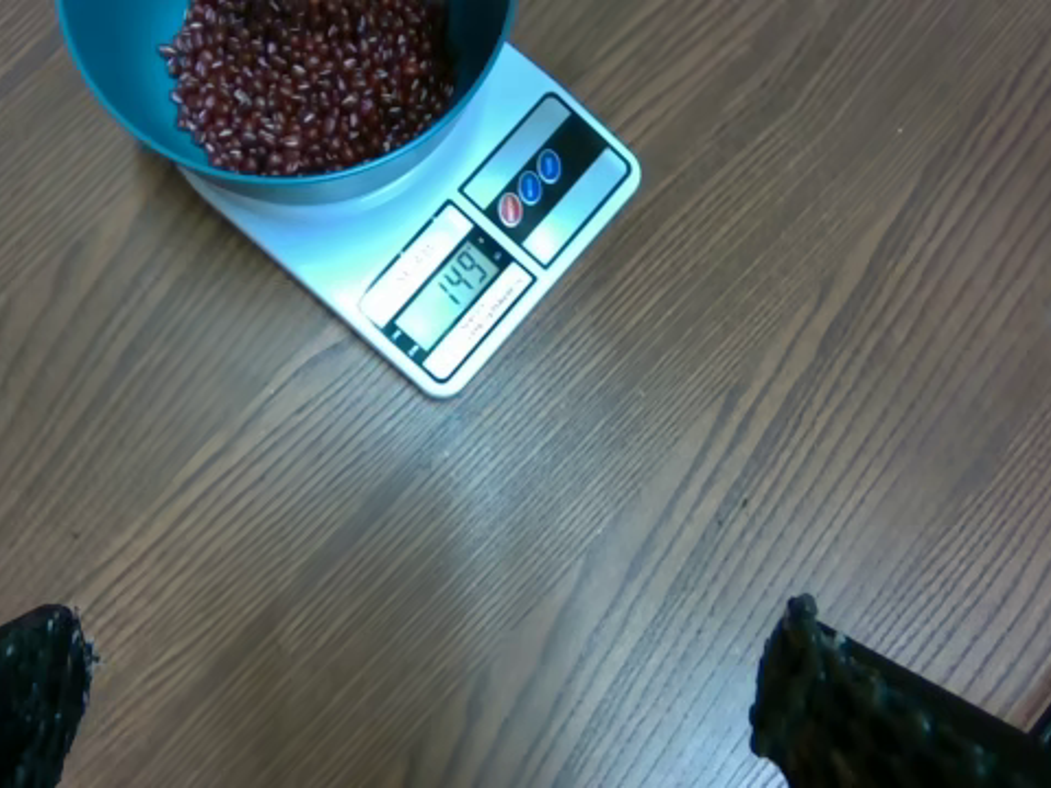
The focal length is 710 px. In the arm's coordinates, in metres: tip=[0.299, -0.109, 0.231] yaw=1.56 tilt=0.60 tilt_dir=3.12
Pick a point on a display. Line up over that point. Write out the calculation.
Display: pixel (467, 272)
Where the gripper would land: (425, 544)
Error right in the picture ≈ 0.018 m
Error up in the picture ≈ 0.124 m
Picture right, in the arm's axes = (cos(yaw), sin(yaw)) = (cos(1.56), sin(1.56)) = (0.011, 1.000)
Picture up, in the arm's axes = (-sin(yaw), cos(yaw)) = (-1.000, 0.011)
Move = error right · picture right + error up · picture up = 0.018 · (0.011, 1.000) + 0.124 · (-1.000, 0.011) = (-0.124, 0.019) m
Target = tip + move = (0.299, -0.109) + (-0.124, 0.019) = (0.175, -0.090) m
Length of the move = √((-0.124)² + 0.019²) = 0.125 m
Already lined up (within 0.02 m)? 0.125 ≥ 0.02, so no
